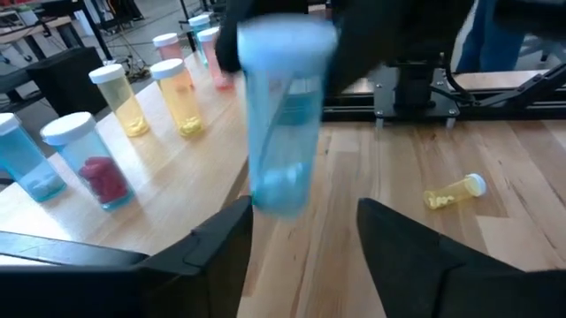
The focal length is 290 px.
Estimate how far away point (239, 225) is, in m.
0.080
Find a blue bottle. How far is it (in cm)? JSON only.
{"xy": [286, 41], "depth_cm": 7.9}
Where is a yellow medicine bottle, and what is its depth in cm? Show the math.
Position in the image: (170, 71)
Edges: (164, 61), (197, 132)
Apparent size = √((197 − 164)² + (132 − 61)²) = 78 px
Physical size ≈ 6.3 cm
Depth = focal length × physical size / apparent size = 290 × 6.3 / 78 = 23.4 cm
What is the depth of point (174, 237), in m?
0.160
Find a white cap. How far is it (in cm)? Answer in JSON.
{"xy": [69, 127], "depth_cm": 15.7}
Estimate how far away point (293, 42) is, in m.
0.079
